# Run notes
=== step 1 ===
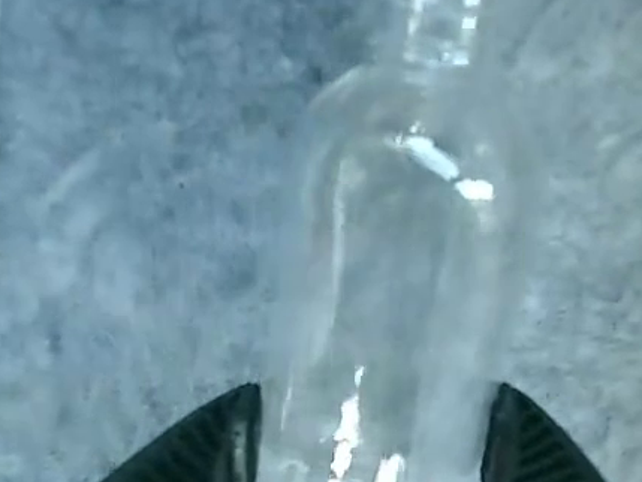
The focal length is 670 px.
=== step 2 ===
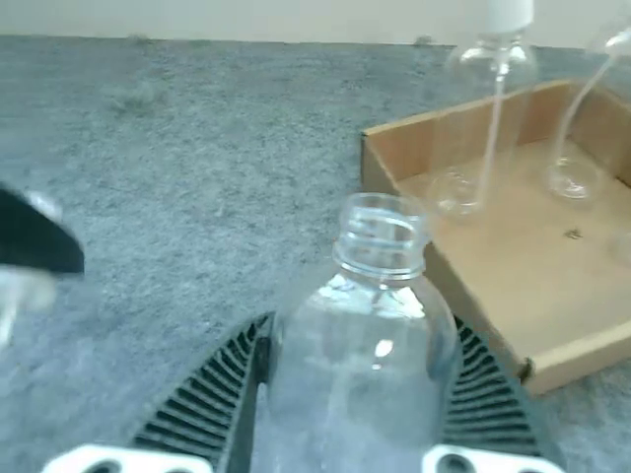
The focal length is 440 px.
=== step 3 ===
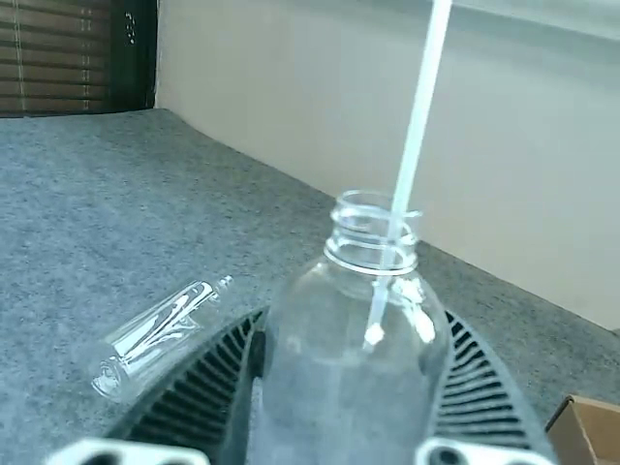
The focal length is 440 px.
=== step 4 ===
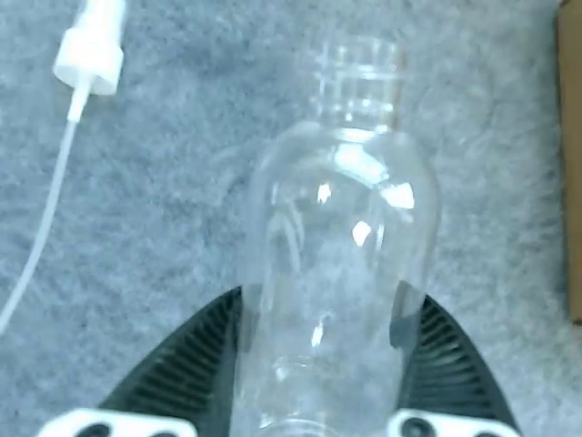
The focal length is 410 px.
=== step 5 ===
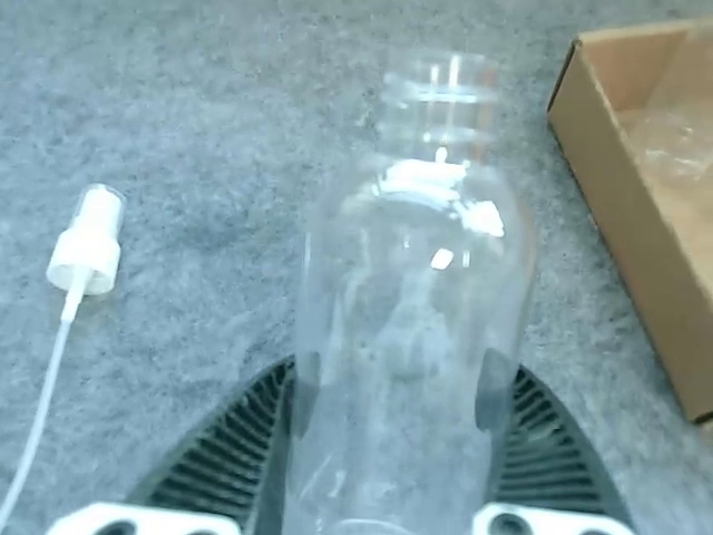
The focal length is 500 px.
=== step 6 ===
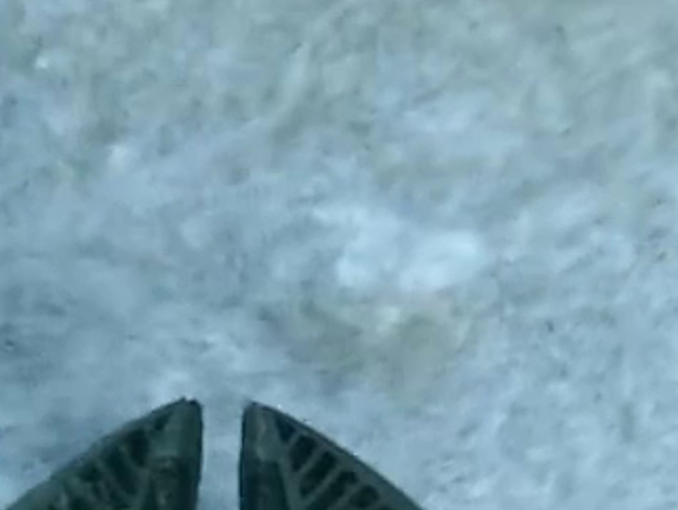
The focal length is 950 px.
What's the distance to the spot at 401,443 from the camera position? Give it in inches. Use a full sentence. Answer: Seen from the camera, the spot at 401,443 lies at a depth of 5 in.
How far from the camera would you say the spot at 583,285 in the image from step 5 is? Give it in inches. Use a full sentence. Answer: The spot at 583,285 in the image from step 5 lies at roughly 8 in from the camera.
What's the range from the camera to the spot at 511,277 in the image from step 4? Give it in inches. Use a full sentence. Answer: The scene depth at the spot at 511,277 in the image from step 4 is 7 in.
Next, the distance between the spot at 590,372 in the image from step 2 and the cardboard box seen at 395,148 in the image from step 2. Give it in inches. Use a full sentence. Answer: The vector from the spot at 590,372 in the image from step 2 to the cardboard box seen at 395,148 in the image from step 2 has a length of 6 in.
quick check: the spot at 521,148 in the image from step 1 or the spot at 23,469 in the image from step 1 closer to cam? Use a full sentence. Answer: Weighing the spot at 521,148 in the image from step 1 against the spot at 23,469 in the image from step 1 for camera distance, the nearer is the spot at 521,148 in the image from step 1.
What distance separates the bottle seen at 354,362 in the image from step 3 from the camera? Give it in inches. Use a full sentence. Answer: The camera is separated from the bottle seen at 354,362 in the image from step 3 by 4 in.
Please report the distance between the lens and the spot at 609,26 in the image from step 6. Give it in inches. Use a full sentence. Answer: From the lens, the spot at 609,26 in the image from step 6 is about 6 in away.
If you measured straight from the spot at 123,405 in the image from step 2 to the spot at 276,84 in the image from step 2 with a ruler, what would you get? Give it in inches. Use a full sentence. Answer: The distance from the spot at 123,405 in the image from step 2 to the spot at 276,84 in the image from step 2 is 10 in.
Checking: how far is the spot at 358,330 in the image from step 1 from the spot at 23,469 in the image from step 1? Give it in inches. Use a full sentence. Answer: Measured point to point, the spot at 358,330 in the image from step 1 and the spot at 23,469 in the image from step 1 are 3 in apart.
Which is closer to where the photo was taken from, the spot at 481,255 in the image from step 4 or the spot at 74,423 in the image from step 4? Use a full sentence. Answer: Checking the spot at 481,255 in the image from step 4 against the spot at 74,423 in the image from step 4, the one with less depth is the spot at 74,423 in the image from step 4.
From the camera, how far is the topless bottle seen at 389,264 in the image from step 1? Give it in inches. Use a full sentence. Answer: From where the picture was taken, the topless bottle seen at 389,264 in the image from step 1 is about 5 in away.
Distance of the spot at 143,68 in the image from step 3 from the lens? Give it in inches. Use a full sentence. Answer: The spot at 143,68 in the image from step 3 has a depth from the camera of 28 in.
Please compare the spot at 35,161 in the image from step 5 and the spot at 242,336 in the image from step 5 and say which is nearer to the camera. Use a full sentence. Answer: Between the spot at 35,161 in the image from step 5 and the spot at 242,336 in the image from step 5, the one that comes first in depth is the spot at 242,336 in the image from step 5.
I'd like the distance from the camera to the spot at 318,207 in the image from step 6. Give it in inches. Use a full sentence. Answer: The photo places the spot at 318,207 in the image from step 6 at a depth of 6 in.
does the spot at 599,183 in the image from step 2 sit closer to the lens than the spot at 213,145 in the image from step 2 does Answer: yes
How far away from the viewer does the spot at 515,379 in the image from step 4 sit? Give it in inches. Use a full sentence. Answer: The range from the camera to the spot at 515,379 in the image from step 4 is 7 in.
